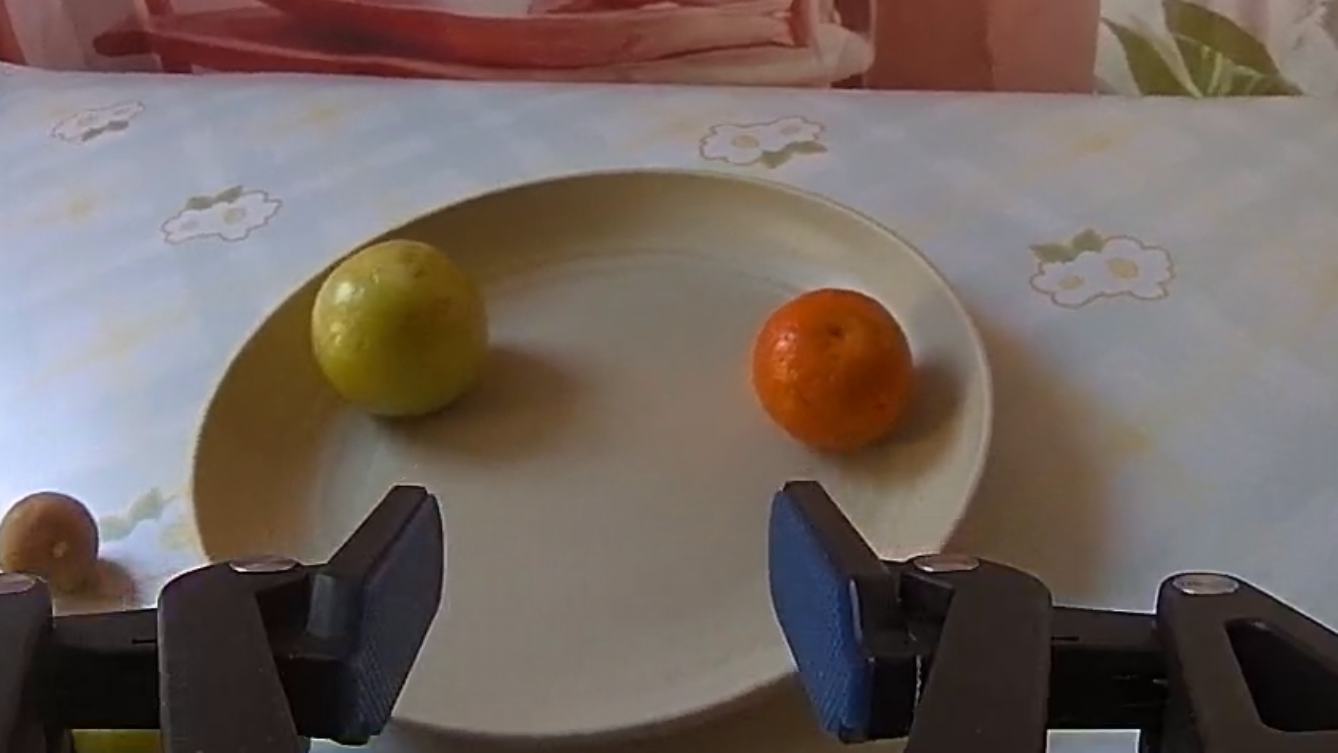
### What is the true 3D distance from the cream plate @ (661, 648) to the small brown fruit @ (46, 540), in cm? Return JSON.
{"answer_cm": 15.4}

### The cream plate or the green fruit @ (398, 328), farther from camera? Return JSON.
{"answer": "green fruit"}

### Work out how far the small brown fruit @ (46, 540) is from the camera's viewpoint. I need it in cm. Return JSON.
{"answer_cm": 26.8}

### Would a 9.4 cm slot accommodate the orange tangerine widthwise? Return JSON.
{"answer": true}

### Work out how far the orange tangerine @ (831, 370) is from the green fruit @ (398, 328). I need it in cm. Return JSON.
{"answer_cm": 10.8}

